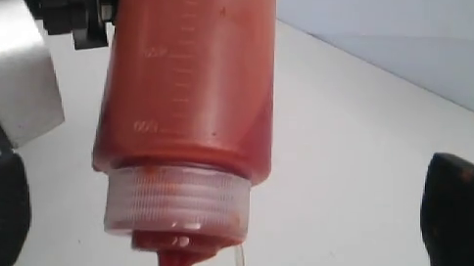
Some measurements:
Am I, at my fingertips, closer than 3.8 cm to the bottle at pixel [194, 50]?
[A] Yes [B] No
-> [B] No
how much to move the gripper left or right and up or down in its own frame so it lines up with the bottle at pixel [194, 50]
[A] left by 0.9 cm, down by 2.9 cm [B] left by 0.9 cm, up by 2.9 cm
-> [B] left by 0.9 cm, up by 2.9 cm
